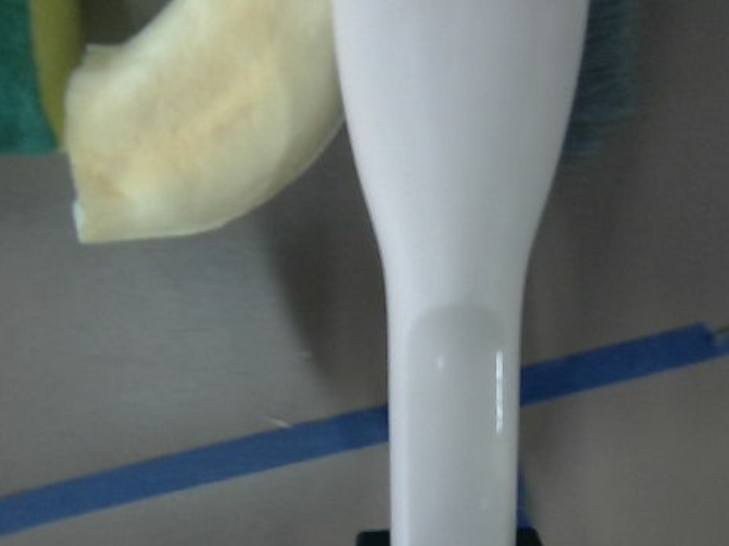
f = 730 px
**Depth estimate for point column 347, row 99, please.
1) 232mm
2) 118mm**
2)

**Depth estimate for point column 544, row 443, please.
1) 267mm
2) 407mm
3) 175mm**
3)

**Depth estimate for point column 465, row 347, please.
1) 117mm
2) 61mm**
1)

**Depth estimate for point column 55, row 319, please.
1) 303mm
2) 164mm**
2)

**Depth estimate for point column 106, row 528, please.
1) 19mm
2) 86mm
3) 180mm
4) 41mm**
3)

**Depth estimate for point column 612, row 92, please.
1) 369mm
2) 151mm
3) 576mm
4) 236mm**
2)

